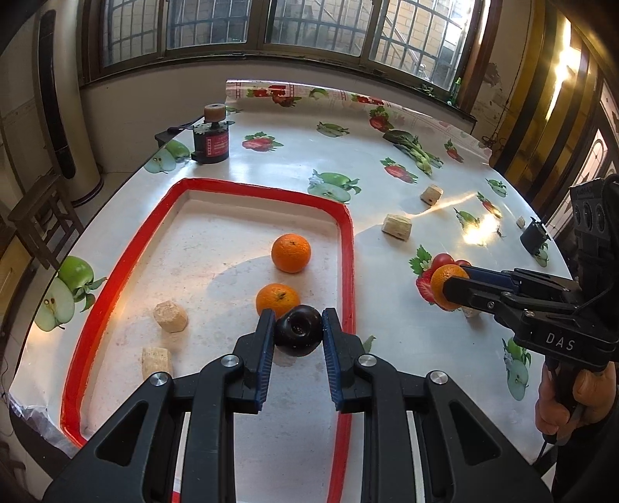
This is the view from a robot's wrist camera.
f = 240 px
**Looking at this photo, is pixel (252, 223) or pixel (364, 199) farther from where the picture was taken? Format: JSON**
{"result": "pixel (364, 199)"}

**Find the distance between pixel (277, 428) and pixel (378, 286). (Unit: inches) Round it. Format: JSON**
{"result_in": 7}

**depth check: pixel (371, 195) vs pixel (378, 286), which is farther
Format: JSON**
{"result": "pixel (371, 195)"}

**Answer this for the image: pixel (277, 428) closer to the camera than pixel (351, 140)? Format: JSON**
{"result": true}

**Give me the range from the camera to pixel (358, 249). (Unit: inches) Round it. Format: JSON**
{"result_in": 10}

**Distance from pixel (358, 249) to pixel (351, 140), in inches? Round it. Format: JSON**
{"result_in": 13}

